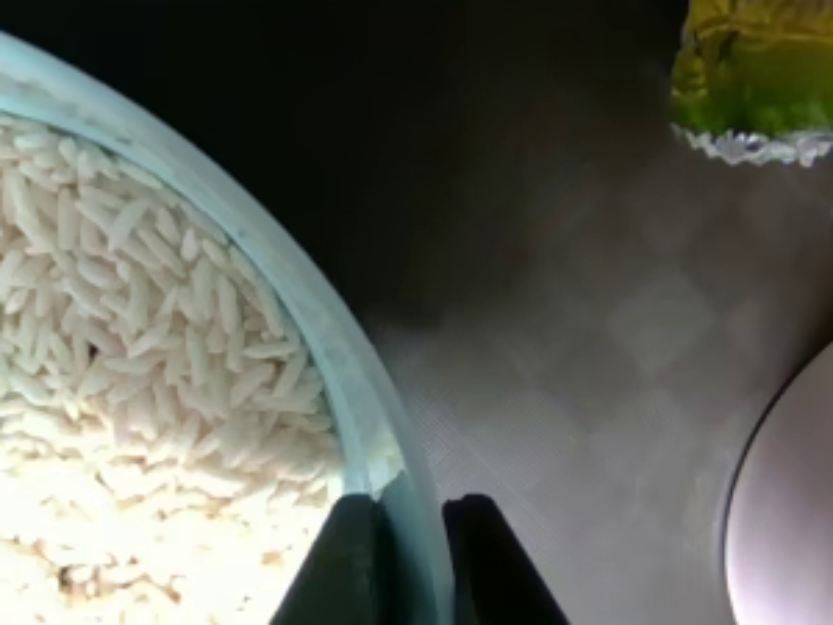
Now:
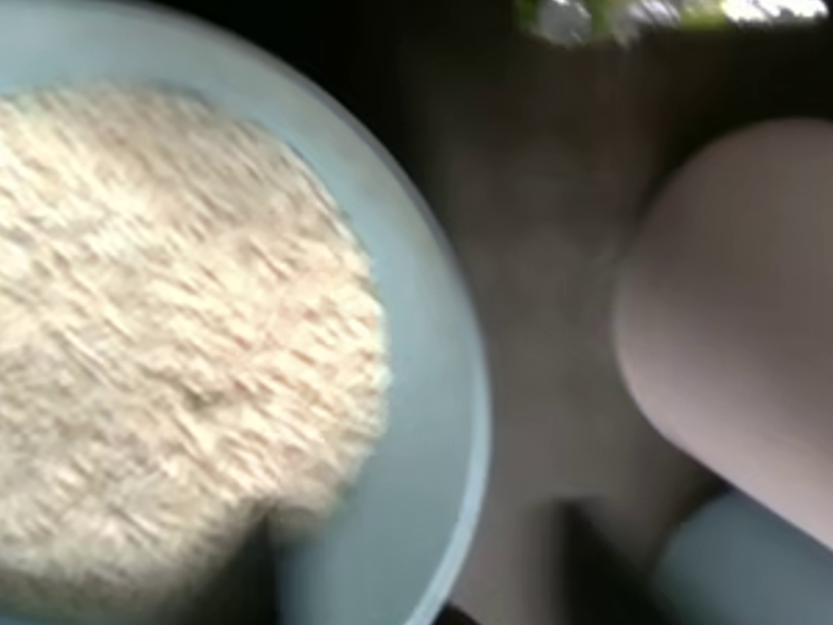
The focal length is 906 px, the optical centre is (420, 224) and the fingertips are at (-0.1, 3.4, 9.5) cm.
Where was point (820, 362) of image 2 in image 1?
out of view
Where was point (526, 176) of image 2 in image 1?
[638, 320]
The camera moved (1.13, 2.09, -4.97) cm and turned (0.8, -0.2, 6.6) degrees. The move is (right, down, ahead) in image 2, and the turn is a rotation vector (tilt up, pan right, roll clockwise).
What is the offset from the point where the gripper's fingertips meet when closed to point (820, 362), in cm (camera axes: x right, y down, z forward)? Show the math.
Match in image 1: out of view, so can't triangulate
Depth by eye ≈ 12.7 cm
Right of the camera = (x - centre x) · depth / focal length = (820 - 420) · 12.7 / 906 = 5.6 cm
Down from the camera = (y - centre y) · depth / focal length = (362 - 224) · 12.7 / 906 = 1.9 cm
Offset = (right, down, depth) - fingertips = (5.6, 1.9, 12.7) - (-0.1, 3.4, 9.5) = (5.7, -1.5, 3.2) cm
Between the fingers? no
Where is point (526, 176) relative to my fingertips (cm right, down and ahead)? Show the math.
Match in image 1: (638, 320)
Lens distortion: small
Corrected for the turn = (638, 320) rotated by (-0.8, 0.2, -6.6) degrees = (652, 307)
Parallax in y = 307 - 176 = 131 px
Pixels from centre = 307 - 224 = 83 px
Depth = (focal length · move down - pixels from centre · move ahead) / parallax = (906 · 2.09 - 83 · (-4.97)) / 131 = (1893.54 - (-412.51)) / 131 = 2306.05 / 131 = 17.6 cm
Right of the camera = (x - centre x) · depth / focal length = (526 - 420) · 17.6 / 906 = 2.1 cm
Down from the camera = (y - centre y) · depth / focal length = (176 - 224) · 17.6 / 906 = -0.9 cm
Offset = (right, down, depth) - fingertips = (2.1, -0.9, 17.6) - (-0.1, 3.4, 9.5) = (2.2, -4.3, 8.1) cm
Between the fingers? no
